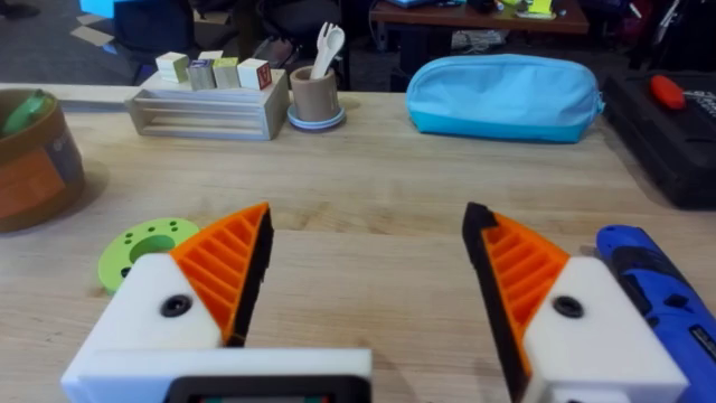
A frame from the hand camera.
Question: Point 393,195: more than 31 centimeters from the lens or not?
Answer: yes

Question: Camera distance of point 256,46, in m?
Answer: around 2.879 meters

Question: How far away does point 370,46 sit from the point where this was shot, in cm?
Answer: around 328.5 centimeters

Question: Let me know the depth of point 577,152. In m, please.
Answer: around 0.509 meters

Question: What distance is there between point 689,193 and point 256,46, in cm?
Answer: around 288.7 centimeters

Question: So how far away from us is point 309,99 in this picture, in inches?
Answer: around 20.9 inches

